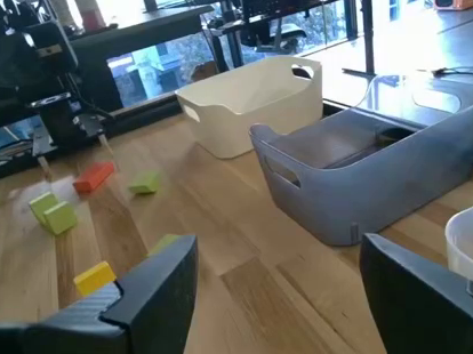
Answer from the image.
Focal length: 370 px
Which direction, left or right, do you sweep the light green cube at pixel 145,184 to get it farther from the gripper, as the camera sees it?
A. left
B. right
A.

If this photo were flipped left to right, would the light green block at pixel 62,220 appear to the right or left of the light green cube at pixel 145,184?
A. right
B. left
A.

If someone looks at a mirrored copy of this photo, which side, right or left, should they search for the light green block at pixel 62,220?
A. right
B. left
A.

